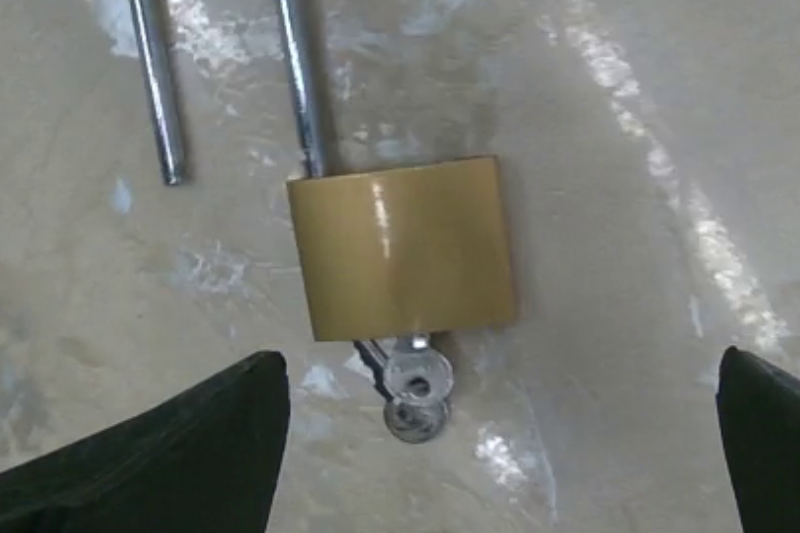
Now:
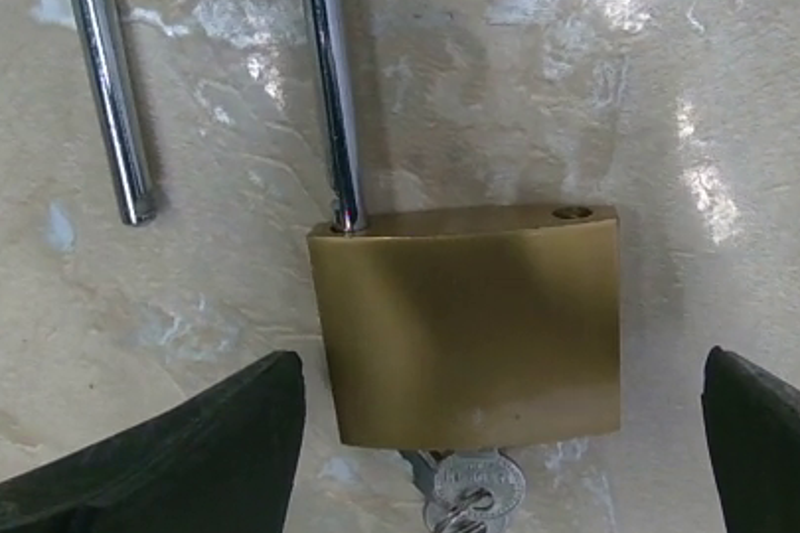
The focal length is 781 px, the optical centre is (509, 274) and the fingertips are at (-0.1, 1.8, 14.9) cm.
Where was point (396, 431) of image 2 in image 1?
[353, 325]
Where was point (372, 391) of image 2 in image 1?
[334, 295]
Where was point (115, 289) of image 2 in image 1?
[158, 239]
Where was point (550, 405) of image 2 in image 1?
[462, 298]
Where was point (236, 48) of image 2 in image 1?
[240, 64]
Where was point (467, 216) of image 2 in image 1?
[399, 167]
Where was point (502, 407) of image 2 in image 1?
[428, 301]
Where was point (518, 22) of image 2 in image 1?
[423, 34]
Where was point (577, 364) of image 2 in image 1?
[479, 265]
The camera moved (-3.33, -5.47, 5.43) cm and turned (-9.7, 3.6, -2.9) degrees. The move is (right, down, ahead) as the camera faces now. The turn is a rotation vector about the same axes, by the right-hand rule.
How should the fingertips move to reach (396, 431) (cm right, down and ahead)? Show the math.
Match in image 1: (353, 325)
Lens distortion: small
Corrected for the turn = (353, 325) rotated by (9.7, -3.6, 2.9) degrees = (301, 183)
Shift in y = 183 - 431 = -248 px
Pixels from centre = 183 - 274 = -91 px
Depth = (focal length * move down - pixels from centre * move ahead) / shift = (781 * (-5.47) - (-91) * 5.43) / (-248) = (-4272.07 - (-494.13)) / (-248) = -3777.94 / (-248) = 15.2 cm
Right of the camera = (x - centre x) * depth / focal length = (396 - 509) * 15.2 / 781 = -2.2 cm
Down from the camera = (y - centre y) * depth / focal length = (431 - 274) * 15.2 / 781 = 3.1 cm
Offset = (right, down, depth) - fingertips = (-2.2, 3.1, 15.2) - (-0.1, 1.8, 14.9) = (-2.1, 1.3, 0.3) cm
Would closing now pinch that exact spot? maybe
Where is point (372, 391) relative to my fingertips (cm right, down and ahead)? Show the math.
Match in image 1: (334, 295)
Lens distortion: small
Corrected for the turn = (334, 295) rotated by (9.7, -3.6, 2.9) degrees = (282, 151)
Shift in y = 151 - 391 = -240 px
Pixels from centre = 151 - 274 = -123 px
Depth = (focal length * move down - pixels from centre * move ahead) / shift = (781 * (-5.47) - (-123) * 5.43) / (-240) = (-4272.07 - (-667.89)) / (-240) = -3604.18 / (-240) = 15.0 cm
Right of the camera = (x - centre x) * depth / focal length = (372 - 509) * 15.0 / 781 = -2.6 cm
Down from the camera = (y - centre y) * depth / focal length = (391 - 274) * 15.0 / 781 = 2.2 cm
Offset = (right, down, depth) - fingertips = (-2.6, 2.2, 15.0) - (-0.1, 1.8, 14.9) = (-2.5, 0.4, 0.1) cm
Would closing now pinch that exact spot? maybe
